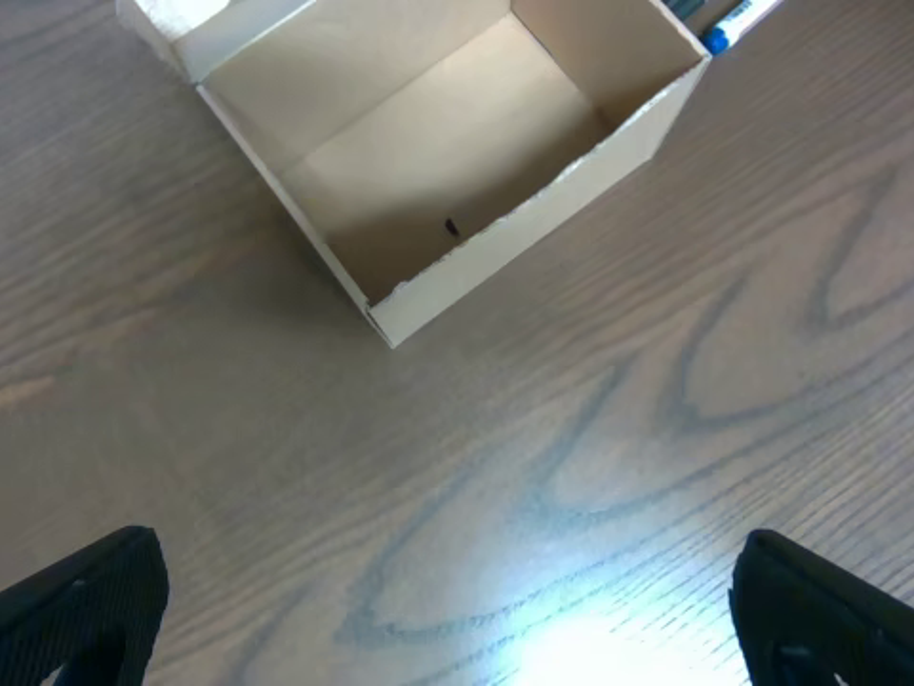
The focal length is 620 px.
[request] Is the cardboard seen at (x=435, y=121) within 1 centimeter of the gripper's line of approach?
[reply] no
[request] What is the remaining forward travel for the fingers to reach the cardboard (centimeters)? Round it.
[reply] 33
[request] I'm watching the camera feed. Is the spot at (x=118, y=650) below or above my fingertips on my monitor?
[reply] below
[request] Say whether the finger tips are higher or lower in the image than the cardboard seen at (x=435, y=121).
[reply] lower
